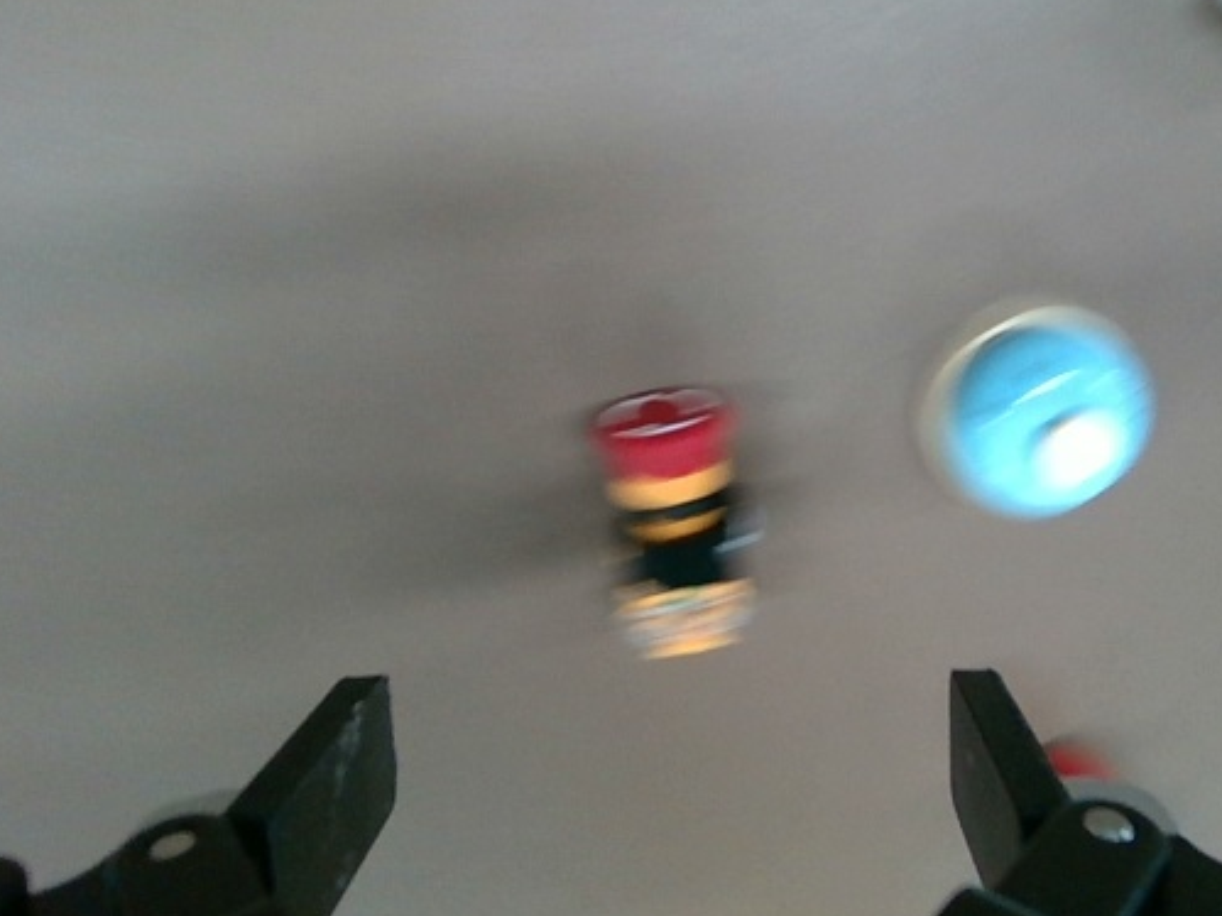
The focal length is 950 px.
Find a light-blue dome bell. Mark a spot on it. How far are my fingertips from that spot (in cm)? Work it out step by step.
Where the fingertips would meet: pixel (670, 689), depth ≈ 16.4 cm
Light-blue dome bell: pixel (1034, 420), depth ≈ 26.7 cm
Ahead = object depth - fingertip depth = 26.7 - 16.4 = 10.3 cm
Right of the fingertips ≈ 9.6 cm
Down from the fingertips ≈ -3.8 cm
Distance = √(ahead² + right² + down²) = √(10.3² + 9.6² + (-3.8)²) = 14.6 cm
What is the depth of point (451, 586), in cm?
30.7
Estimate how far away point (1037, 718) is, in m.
0.340
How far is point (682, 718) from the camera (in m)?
0.328
